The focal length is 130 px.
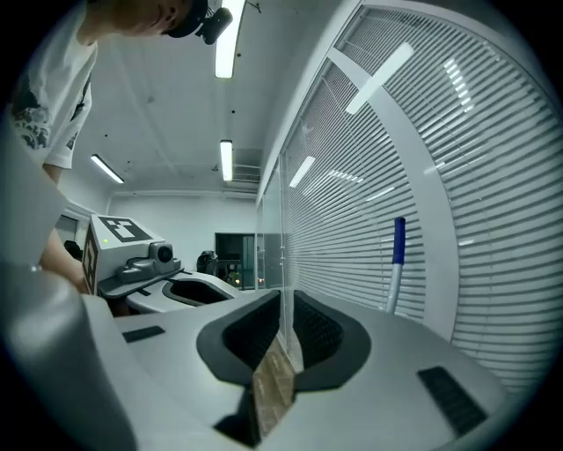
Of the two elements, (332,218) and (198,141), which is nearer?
(332,218)

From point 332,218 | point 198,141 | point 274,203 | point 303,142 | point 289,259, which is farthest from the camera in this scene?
point 198,141

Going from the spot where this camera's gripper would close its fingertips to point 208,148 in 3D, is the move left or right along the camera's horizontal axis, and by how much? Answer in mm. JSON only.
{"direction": "left", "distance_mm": 1968}

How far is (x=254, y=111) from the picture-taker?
2.297 metres

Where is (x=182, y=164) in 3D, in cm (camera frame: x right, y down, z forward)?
(-302.3, -182.7, 318.2)

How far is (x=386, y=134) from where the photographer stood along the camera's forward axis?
0.351 metres

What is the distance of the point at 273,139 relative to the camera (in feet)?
7.272

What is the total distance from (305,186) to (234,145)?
10.366 feet

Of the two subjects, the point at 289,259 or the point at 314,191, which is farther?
the point at 289,259

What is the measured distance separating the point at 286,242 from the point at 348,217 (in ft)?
3.026

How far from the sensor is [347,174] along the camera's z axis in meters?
0.588

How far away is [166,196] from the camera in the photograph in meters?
3.574

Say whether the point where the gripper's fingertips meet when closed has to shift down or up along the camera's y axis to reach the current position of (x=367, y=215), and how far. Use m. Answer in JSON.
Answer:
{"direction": "up", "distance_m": 0.094}

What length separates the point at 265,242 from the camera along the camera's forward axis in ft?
8.705

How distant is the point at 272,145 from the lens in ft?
7.395

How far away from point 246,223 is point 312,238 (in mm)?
3839

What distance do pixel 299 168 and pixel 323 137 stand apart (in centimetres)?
41.3

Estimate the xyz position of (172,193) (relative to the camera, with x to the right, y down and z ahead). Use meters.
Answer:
(-3.632, -1.051, 3.531)

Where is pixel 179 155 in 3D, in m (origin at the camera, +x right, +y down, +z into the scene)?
(-2.902, -1.939, 2.851)

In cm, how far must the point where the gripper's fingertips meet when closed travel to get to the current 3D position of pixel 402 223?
42.2

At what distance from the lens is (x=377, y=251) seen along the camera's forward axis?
42.7cm

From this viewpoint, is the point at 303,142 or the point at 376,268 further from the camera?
the point at 303,142

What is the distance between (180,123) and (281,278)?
145.92 inches

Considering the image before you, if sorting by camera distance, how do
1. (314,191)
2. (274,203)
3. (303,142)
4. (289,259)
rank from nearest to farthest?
(314,191) → (303,142) → (289,259) → (274,203)

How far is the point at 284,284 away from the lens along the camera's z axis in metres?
1.425

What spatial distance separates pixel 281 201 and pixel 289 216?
34.4 centimetres

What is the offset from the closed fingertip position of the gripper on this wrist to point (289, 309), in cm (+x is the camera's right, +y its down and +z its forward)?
(7.2, 86.2, 119.3)
